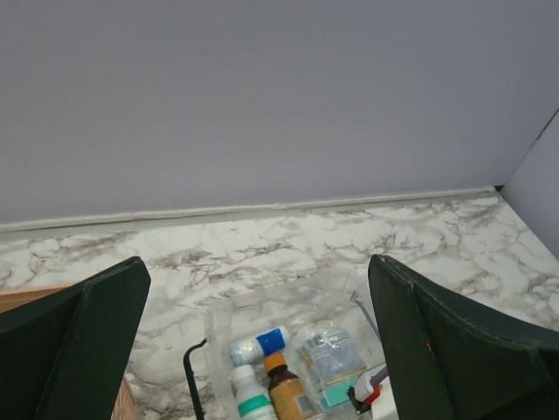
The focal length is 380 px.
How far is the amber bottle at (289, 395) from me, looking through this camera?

~46.3 cm

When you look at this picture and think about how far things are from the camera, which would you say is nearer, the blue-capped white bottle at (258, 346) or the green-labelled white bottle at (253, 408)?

the green-labelled white bottle

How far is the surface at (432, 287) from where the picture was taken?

~10.6 cm

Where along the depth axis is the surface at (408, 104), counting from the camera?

~67.2 cm

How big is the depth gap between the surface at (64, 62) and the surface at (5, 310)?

~20.7 cm

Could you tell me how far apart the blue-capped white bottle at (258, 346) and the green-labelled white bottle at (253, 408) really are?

~8.5 cm

